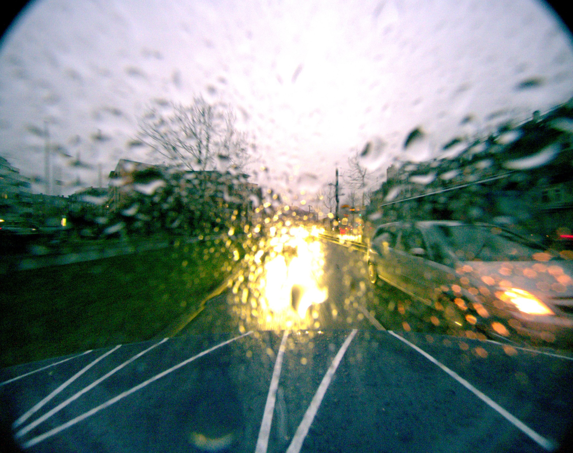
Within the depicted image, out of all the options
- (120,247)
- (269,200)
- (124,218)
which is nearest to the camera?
(120,247)

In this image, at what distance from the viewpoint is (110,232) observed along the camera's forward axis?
1841cm

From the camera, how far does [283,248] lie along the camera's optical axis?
12.0 meters

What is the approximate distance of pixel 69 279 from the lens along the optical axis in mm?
5523

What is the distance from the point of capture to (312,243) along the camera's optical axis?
24.4 meters

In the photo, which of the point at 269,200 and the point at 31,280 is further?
the point at 269,200

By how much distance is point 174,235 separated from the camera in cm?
2640

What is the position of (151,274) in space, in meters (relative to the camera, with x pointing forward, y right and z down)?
(6.44, -4.34, 1.47)

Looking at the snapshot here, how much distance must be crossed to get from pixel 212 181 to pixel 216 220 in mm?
34583

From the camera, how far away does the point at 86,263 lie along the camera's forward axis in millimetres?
7903

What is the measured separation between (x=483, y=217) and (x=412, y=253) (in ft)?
6.76

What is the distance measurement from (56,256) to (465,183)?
2353 inches

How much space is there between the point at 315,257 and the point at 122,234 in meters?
20.7

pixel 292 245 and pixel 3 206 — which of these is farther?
pixel 3 206

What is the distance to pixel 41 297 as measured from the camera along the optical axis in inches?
168

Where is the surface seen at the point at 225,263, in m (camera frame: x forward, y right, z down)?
(8.56, -2.65, 1.48)

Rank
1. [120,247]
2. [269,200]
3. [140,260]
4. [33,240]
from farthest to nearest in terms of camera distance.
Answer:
[269,200], [120,247], [33,240], [140,260]

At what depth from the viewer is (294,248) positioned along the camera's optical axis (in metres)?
12.9

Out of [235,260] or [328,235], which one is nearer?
[235,260]

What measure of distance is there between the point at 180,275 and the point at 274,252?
20.4 feet

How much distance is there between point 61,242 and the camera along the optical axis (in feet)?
29.8

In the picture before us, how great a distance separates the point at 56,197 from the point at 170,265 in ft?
20.7

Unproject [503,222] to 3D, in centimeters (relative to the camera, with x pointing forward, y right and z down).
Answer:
(527, 565, -17)
